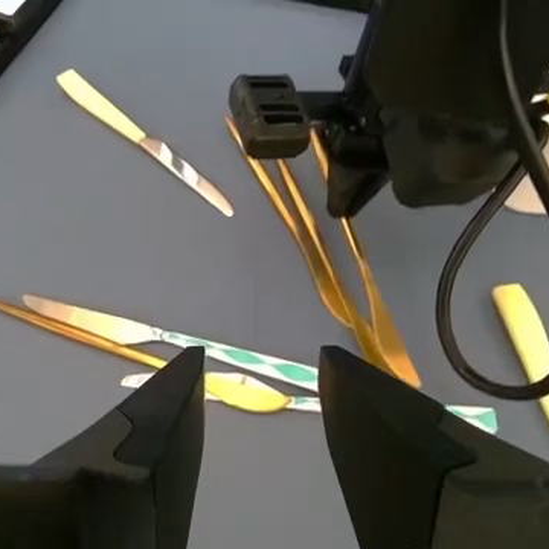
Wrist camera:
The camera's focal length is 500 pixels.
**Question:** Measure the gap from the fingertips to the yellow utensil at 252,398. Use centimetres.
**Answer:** approximately 20.6 centimetres

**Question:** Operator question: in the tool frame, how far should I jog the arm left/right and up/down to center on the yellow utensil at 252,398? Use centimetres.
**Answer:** 1.2 centimetres to the right; 11.9 centimetres down

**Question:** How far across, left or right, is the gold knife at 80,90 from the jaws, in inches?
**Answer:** 5.3 inches to the left

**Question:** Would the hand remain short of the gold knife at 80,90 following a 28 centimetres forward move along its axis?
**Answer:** yep

